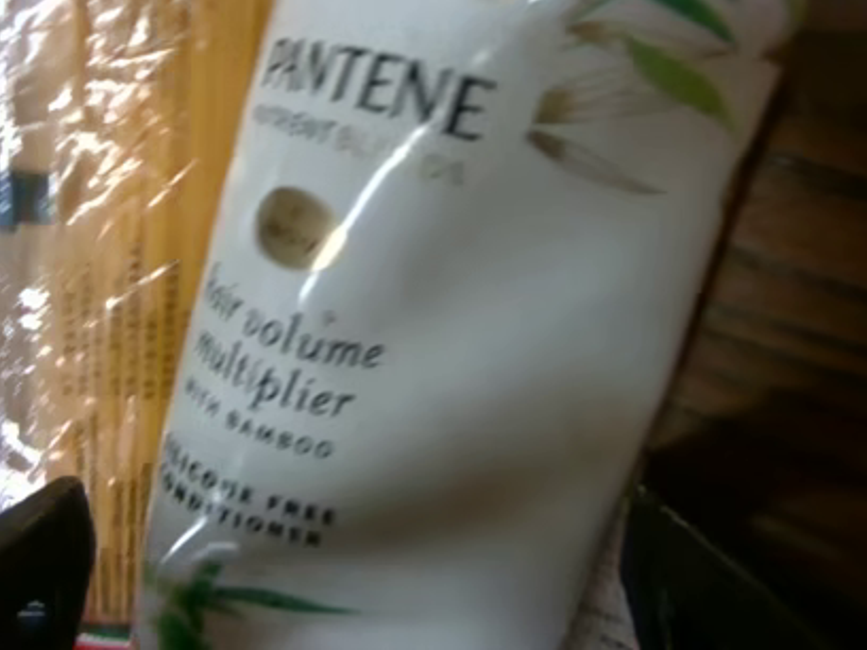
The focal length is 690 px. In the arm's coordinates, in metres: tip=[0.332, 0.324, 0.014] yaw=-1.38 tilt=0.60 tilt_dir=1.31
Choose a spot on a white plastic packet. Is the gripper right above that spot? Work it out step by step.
White plastic packet: at (528, 32)
Going straight down, the gripper lands at: (353, 517)
Error right in the image ≈ 0.024 m
Error up in the image ≈ 0.061 m
Image right, in the arm's axes = (cos(yaw), sin(yaw)) = (cos(-1.38), sin(-1.38)) = (0.190, -0.982)
Image up, in the arm's axes = (-sin(yaw), cos(yaw)) = (0.982, 0.190)
Move = error right · image right + error up · image up = 0.024 · (0.190, -0.982) + 0.061 · (0.982, 0.190) = (0.064, -0.012) m
Goal = tip + move = (0.332, 0.324) + (0.064, -0.012) = (0.396, 0.312) m
Distance to move = √(0.064² + (-0.012)²) = 0.065 m
Lined up (within 0.02 m)? 0.065 ≥ 0.02, so no
